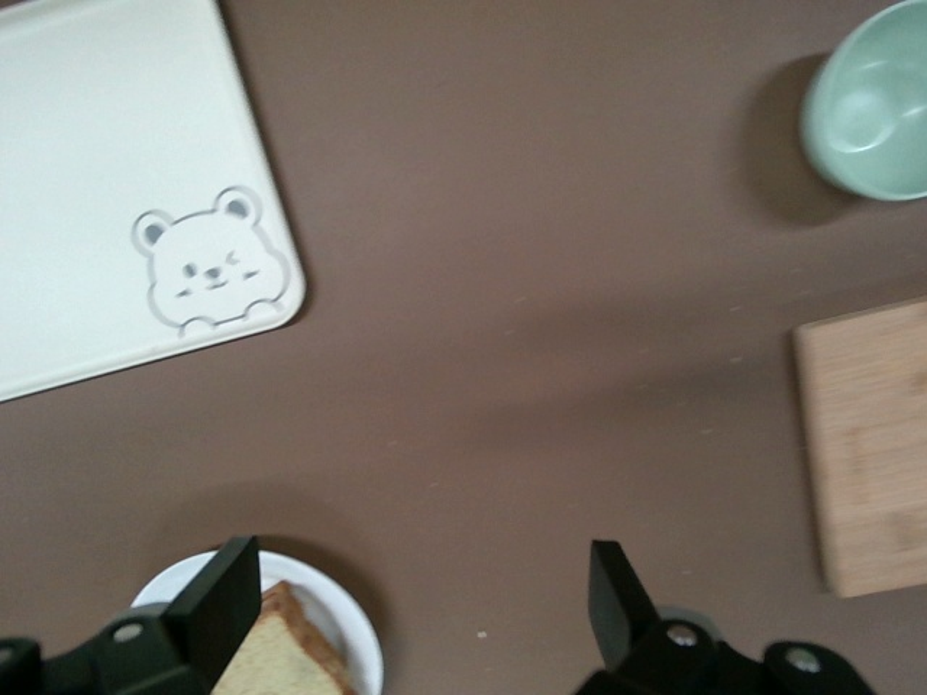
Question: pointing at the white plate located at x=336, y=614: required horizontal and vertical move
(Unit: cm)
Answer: 9.8 left, then 20.2 down

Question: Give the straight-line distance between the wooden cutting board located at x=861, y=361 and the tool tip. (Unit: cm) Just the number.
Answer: 41.4

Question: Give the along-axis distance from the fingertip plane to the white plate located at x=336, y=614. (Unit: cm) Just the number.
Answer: 29.2

